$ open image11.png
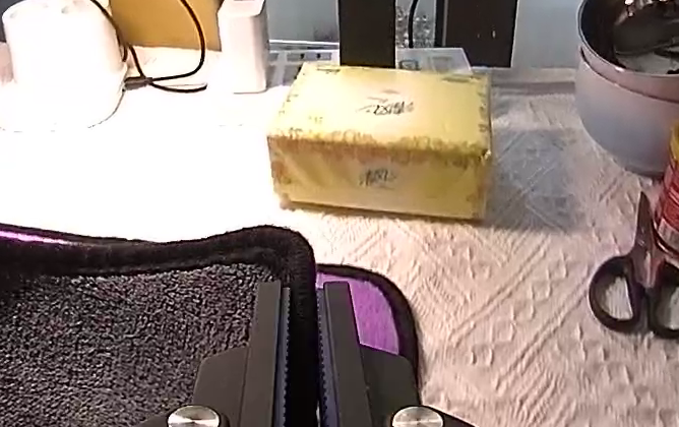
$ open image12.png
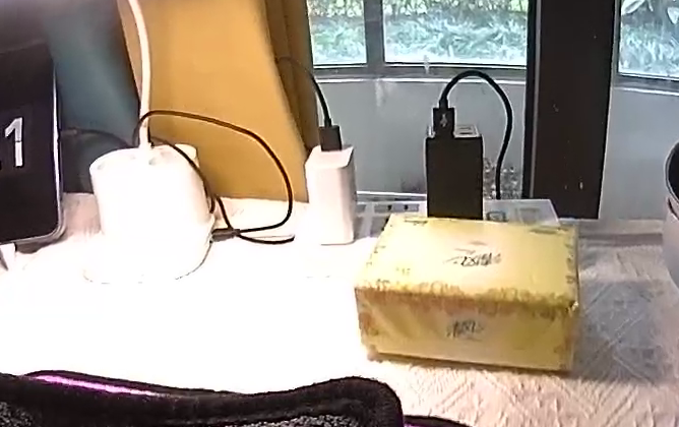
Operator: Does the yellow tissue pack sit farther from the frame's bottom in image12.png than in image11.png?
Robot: no
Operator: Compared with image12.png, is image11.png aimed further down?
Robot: yes
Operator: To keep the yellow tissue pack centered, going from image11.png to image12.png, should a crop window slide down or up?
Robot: down
